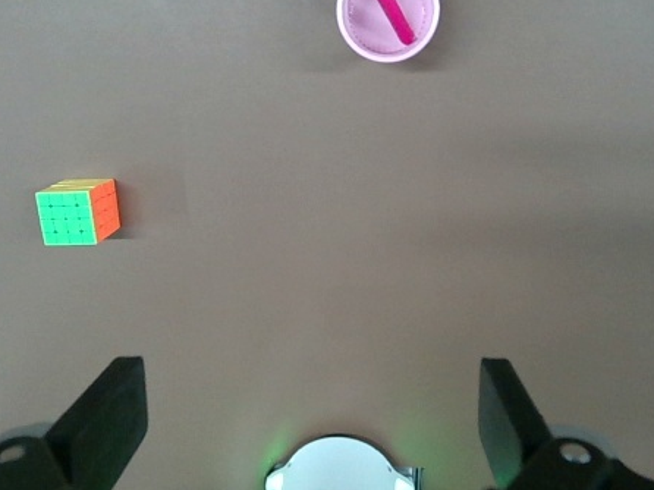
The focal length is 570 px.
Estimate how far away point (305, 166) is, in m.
0.632
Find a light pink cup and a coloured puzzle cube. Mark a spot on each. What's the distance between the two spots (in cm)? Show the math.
Light pink cup: at (365, 27), depth: about 58.8 cm
Coloured puzzle cube: at (78, 210), depth: about 59.7 cm
Difference across the image: about 35.8 cm
Depth difference = 59.7 - 58.8 = 0.9 cm
Distance = sqrt(difference across the image^2 + depth difference^2) = sqrt(35.8^2 + 0.9^2) = 35.8 cm
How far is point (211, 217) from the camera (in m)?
0.652
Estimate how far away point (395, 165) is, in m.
0.626
